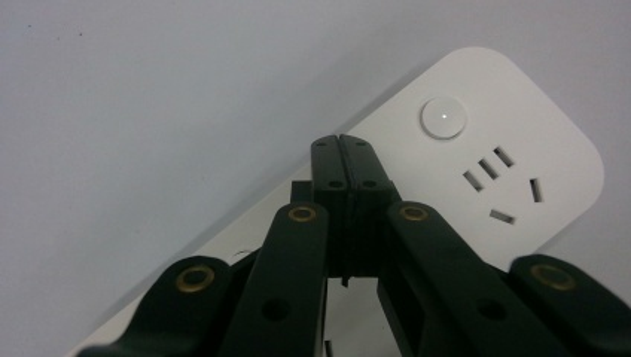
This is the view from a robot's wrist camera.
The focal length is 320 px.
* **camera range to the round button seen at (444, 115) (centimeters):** 11.0
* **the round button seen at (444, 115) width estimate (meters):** 0.015
